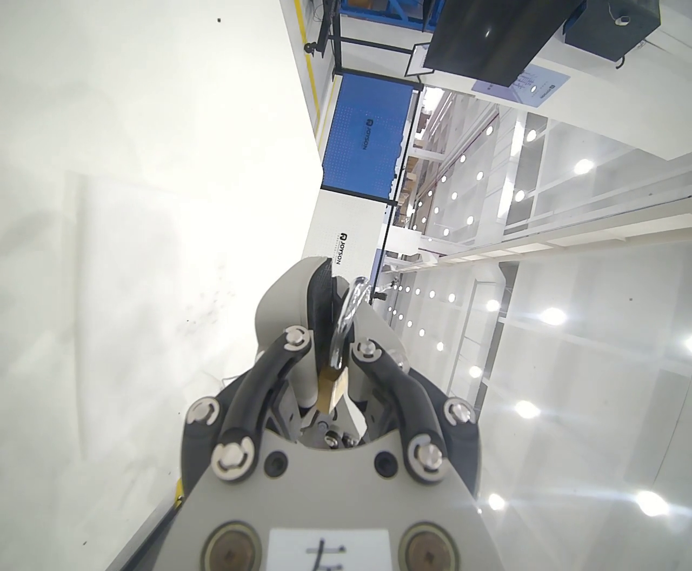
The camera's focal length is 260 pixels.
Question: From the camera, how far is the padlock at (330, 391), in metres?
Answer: 0.115 m from the camera.

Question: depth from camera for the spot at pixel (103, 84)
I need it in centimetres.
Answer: 11.8 cm, roughly.

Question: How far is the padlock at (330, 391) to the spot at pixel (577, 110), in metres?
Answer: ~3.923 m

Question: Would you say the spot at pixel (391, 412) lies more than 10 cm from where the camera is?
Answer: Nope

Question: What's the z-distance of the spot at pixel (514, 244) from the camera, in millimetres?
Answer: 3722 mm from the camera.

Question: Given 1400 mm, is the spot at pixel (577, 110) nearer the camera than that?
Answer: Nope

